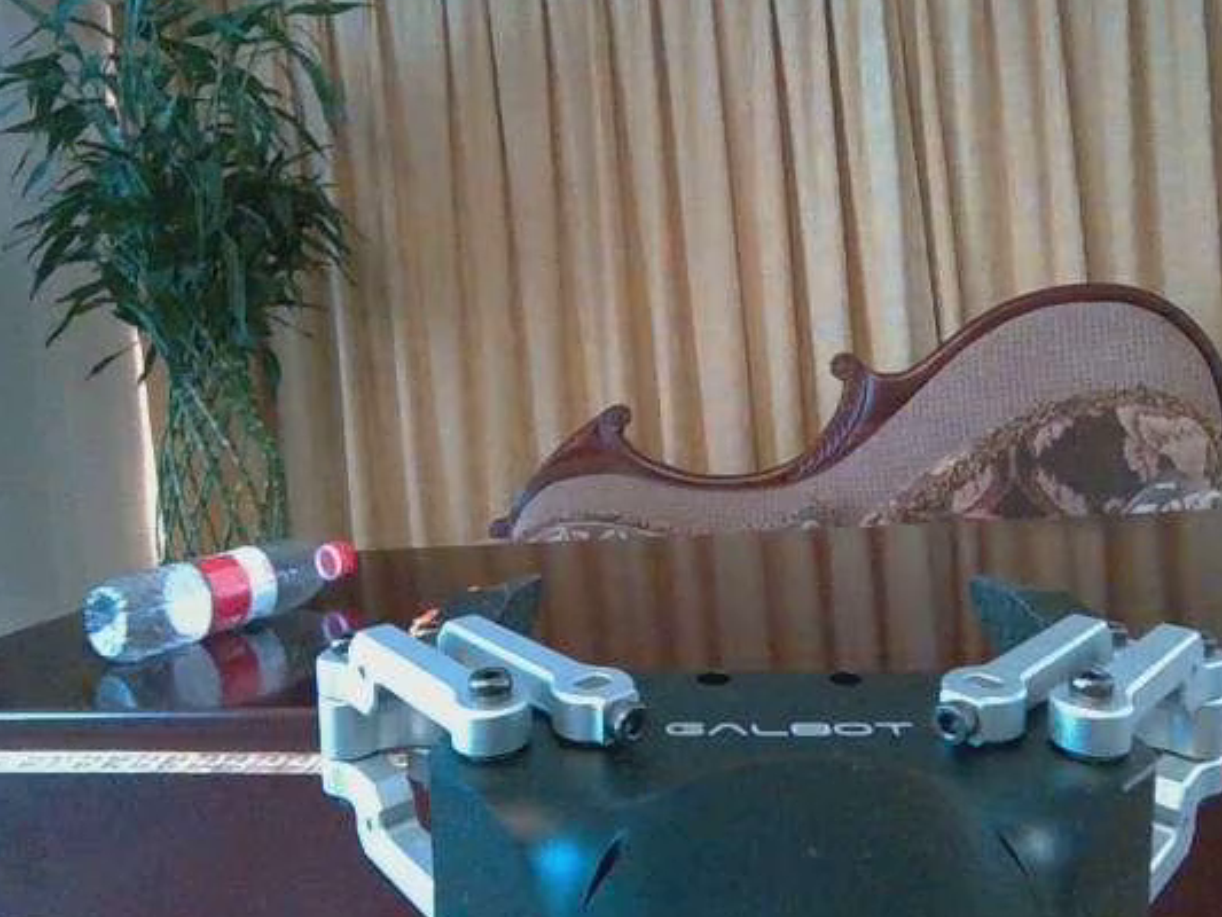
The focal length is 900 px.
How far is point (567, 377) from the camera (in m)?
2.761
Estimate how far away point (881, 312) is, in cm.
251.8
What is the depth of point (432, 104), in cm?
279.2
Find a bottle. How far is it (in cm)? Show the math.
Pixel: (209, 594)
Edges: (210, 555), (229, 628)
Span in the image = √((229 − 210)² + (628 − 555)²) = 75 px
True span ≈ 5.8 cm
Distance = focal length × true span ÷ span in the image = 900 × 5.8 ÷ 75 = 69.6 cm
